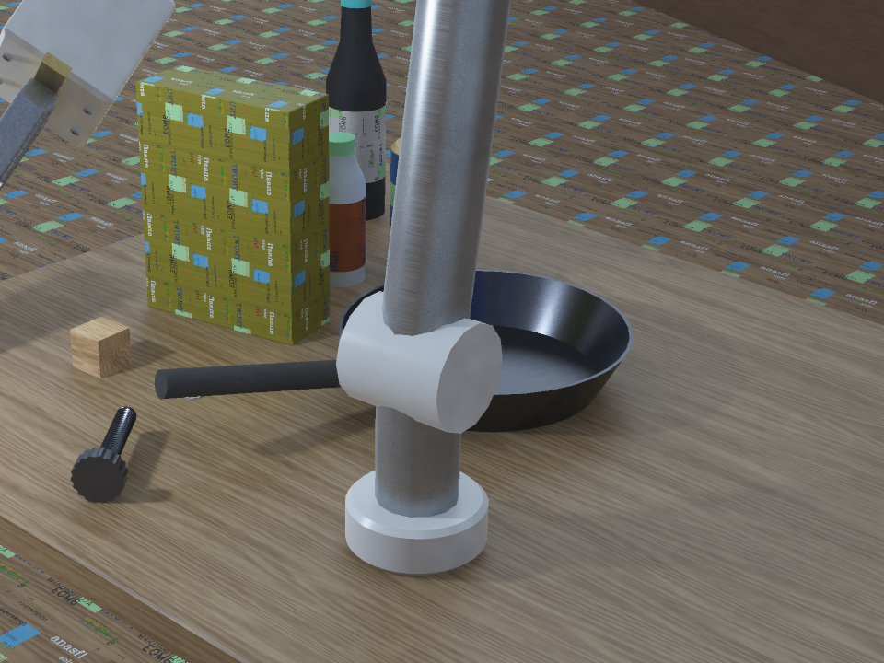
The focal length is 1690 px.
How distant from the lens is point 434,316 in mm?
1068

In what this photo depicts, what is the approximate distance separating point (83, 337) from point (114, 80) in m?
0.64

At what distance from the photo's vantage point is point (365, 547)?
3.698ft

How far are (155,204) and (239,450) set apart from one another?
28.6 centimetres

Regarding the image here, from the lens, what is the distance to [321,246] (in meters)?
1.44

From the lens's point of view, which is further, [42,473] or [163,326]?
[163,326]

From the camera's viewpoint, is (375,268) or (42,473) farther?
(375,268)

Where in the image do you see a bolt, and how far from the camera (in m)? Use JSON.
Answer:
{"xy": [105, 462], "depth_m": 1.185}

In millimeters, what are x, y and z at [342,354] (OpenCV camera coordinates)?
(-65, 15, 1097)

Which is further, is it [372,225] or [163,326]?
[372,225]

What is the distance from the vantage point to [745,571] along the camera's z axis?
1139 millimetres

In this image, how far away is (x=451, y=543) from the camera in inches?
43.98

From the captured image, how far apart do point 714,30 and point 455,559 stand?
477.2 centimetres

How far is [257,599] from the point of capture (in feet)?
3.60

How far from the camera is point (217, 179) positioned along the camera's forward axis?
1410 millimetres

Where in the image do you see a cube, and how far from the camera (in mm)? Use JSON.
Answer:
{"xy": [100, 347], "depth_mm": 1365}

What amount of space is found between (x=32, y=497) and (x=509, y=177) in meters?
3.22

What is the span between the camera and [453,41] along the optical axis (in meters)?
1.02

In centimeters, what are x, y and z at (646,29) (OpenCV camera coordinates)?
(69.2, -101.9, 570.1)
